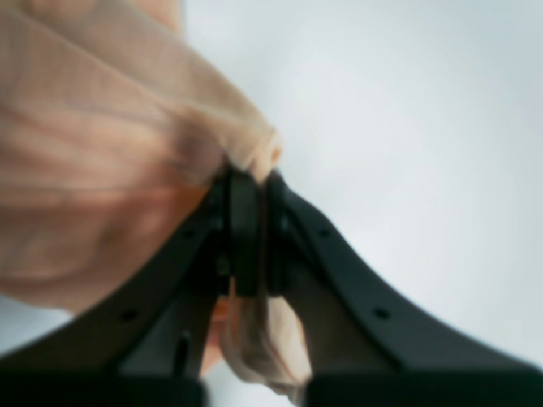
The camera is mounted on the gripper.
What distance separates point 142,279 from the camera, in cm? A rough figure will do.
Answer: 7
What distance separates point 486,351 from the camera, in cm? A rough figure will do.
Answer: 5
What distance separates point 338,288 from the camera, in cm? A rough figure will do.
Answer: 7
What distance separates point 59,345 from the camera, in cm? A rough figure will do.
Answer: 5
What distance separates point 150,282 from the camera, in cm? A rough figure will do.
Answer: 7
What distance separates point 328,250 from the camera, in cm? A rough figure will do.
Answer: 8
